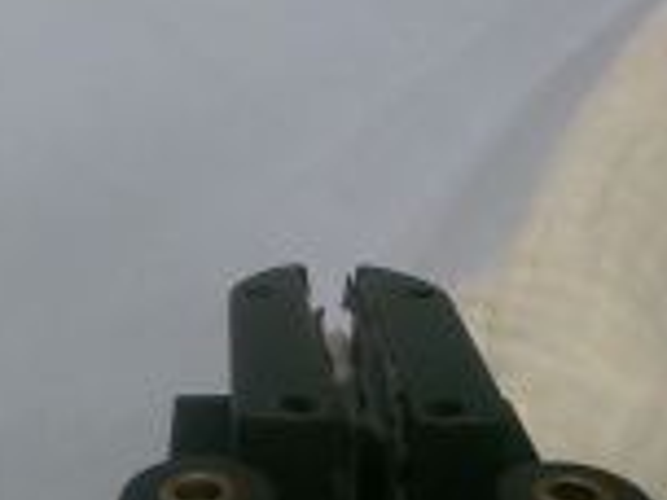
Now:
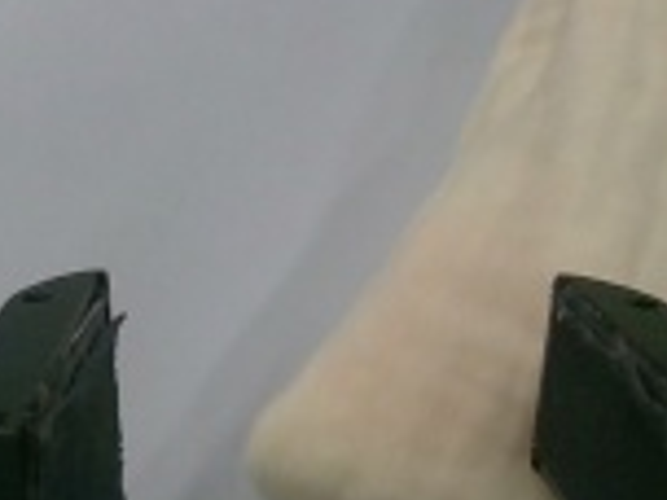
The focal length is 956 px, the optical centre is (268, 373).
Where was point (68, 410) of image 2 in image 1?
on the gripper
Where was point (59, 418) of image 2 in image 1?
on the gripper
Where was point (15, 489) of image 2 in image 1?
on the gripper
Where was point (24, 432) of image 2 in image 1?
on the gripper
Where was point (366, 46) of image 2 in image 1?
out of view
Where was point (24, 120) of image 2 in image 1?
out of view
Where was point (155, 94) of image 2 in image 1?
out of view
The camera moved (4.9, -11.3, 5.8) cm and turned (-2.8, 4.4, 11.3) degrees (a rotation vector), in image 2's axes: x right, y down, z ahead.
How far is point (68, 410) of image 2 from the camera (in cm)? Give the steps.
Match in image 1: it moves with the camera, so can't triangulate
Depth by eye ≈ 8.8 cm
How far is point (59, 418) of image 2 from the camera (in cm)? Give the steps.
Match in image 1: it moves with the camera, so can't triangulate
Depth by eye ≈ 8.5 cm
